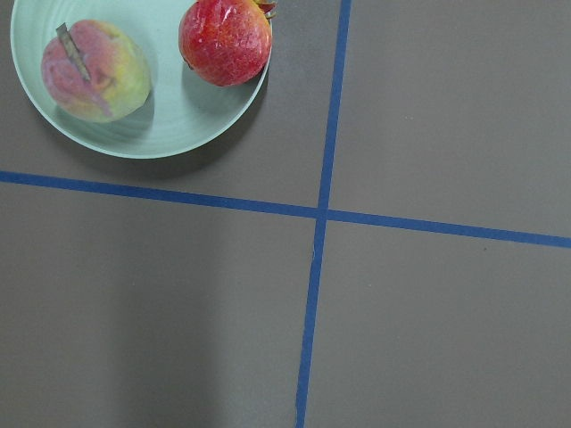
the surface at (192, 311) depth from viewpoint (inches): 15.3
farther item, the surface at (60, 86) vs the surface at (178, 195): surface at (178, 195)
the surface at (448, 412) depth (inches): 16.0
